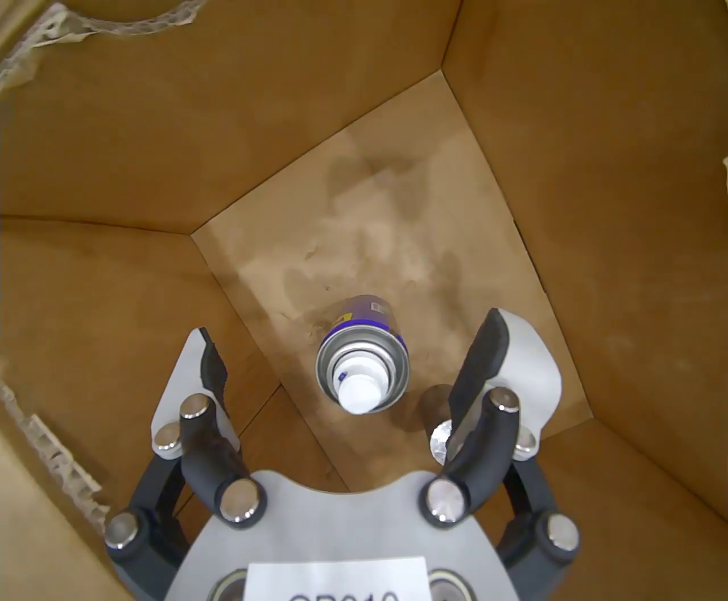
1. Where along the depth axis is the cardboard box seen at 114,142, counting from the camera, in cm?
Roughly 10.1 centimetres from the viewpoint.
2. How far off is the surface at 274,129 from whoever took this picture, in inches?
5.9 inches from the camera.
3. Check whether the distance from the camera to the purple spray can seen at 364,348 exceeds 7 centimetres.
yep
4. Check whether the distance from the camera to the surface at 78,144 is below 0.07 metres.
nope
